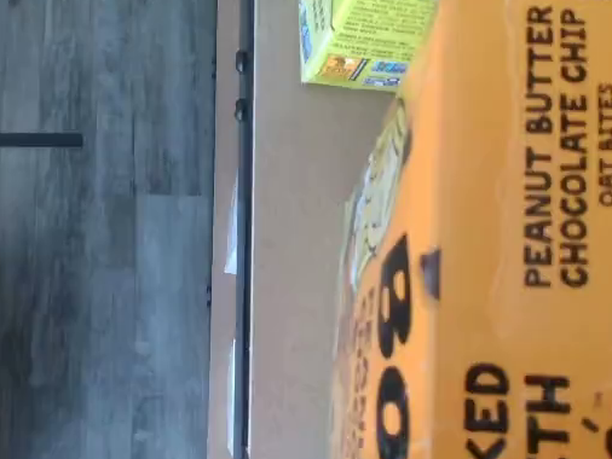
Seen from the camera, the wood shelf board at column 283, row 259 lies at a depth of 10.3in.
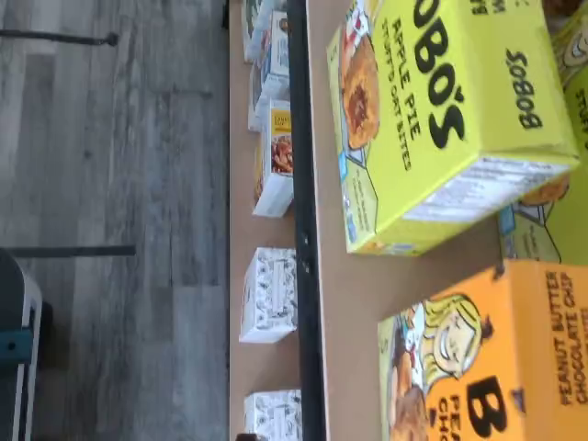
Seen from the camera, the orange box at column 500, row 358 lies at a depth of 7.9in.
